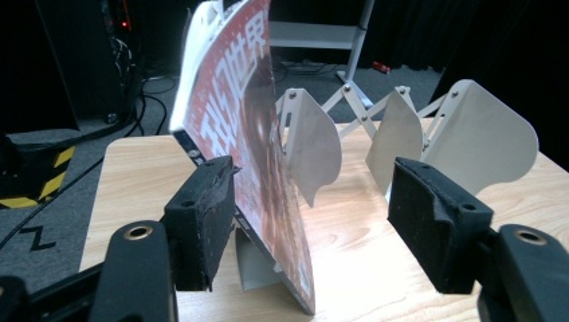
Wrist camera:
What depth would a depth sensor at the camera report for the point at 30,209?
A) 1029 mm
B) 1478 mm
Answer:
A
Which of the point at 47,134 and the point at 35,207 is the camera farther from?
A) the point at 47,134
B) the point at 35,207
Answer:
A
Is the point at 363,50 more in the foreground than the point at 452,71?
A) Yes
B) No
Answer:
B
Does the gap between the lens and the point at 255,207 exceed 120 mm?
A) Yes
B) No
Answer:
A
What's the z-distance of the point at 448,227 from the camera?
A) 70 mm
B) 149 mm
Answer:
A
